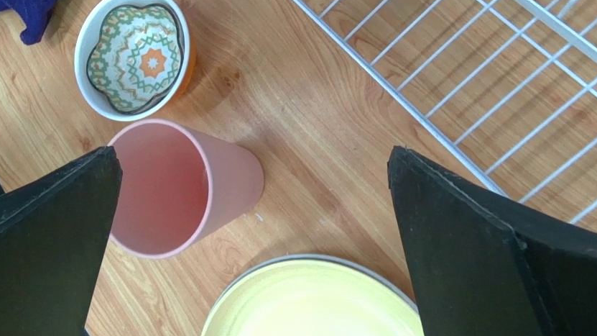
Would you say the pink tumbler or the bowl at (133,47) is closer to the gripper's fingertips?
pink tumbler
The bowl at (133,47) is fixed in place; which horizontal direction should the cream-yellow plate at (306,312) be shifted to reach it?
left
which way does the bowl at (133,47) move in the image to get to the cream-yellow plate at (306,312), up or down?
down
